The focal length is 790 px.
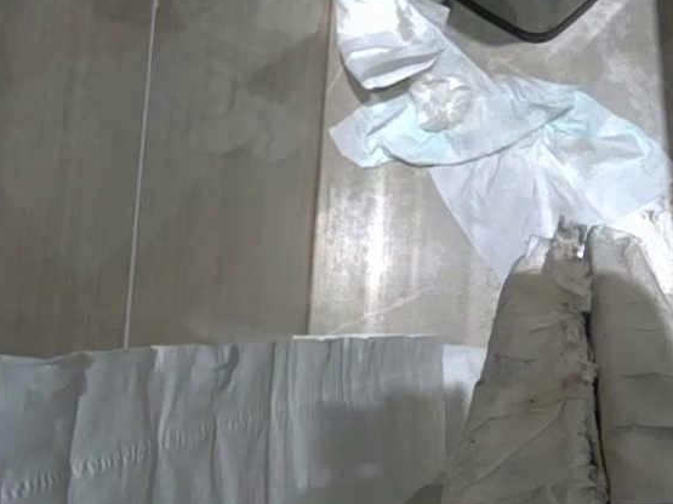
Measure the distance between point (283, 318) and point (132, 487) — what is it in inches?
16.72

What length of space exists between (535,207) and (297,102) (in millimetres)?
200

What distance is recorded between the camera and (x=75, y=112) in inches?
13.00

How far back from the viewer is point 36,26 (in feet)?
0.996

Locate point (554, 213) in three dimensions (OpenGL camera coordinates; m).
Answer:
(0.175, 0.032, -0.626)

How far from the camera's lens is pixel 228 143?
0.481 m

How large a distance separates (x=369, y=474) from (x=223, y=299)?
0.521ft

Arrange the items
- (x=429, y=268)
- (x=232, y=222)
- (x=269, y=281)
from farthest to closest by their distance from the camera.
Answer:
(x=429, y=268) → (x=269, y=281) → (x=232, y=222)

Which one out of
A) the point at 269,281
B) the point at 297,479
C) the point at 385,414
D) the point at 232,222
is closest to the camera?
the point at 297,479

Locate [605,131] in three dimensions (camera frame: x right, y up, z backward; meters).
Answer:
(0.217, 0.099, -0.626)

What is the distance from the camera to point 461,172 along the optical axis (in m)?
0.651

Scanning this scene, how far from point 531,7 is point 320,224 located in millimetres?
239

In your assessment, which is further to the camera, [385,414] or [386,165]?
[386,165]

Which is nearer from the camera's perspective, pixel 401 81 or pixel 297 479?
pixel 297 479

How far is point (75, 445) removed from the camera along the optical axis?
154 mm

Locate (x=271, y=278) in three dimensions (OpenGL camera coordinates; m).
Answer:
(-0.042, -0.018, -0.572)

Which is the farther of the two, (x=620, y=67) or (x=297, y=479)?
(x=620, y=67)

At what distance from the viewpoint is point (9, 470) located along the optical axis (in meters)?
0.137

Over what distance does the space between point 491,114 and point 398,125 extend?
0.076m

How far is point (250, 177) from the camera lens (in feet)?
1.695

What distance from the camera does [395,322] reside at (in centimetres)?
65.4

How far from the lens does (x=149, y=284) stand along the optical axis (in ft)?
1.307

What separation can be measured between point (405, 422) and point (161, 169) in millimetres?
183
